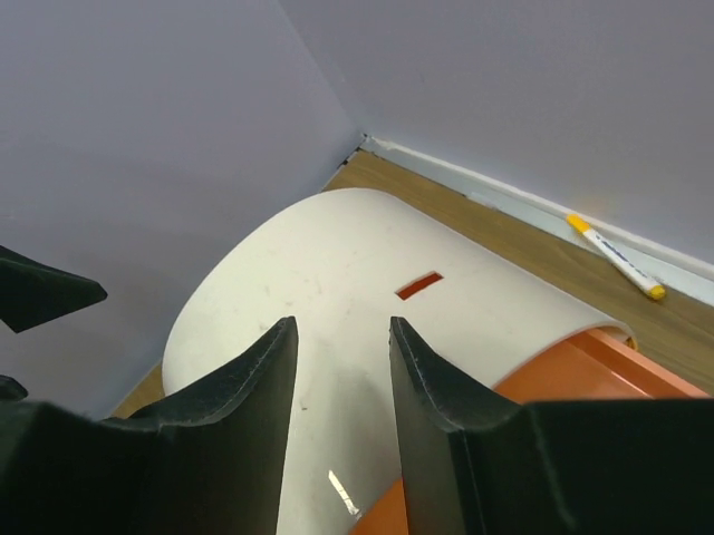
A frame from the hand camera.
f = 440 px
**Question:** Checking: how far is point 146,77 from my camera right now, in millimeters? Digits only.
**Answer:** 509

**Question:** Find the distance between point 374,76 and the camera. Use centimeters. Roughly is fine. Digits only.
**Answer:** 54

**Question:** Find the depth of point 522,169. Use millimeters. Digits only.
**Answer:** 462

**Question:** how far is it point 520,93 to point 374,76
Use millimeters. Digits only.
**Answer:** 221

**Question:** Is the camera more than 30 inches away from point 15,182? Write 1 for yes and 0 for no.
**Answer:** 0

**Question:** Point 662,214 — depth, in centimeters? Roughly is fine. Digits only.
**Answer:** 36

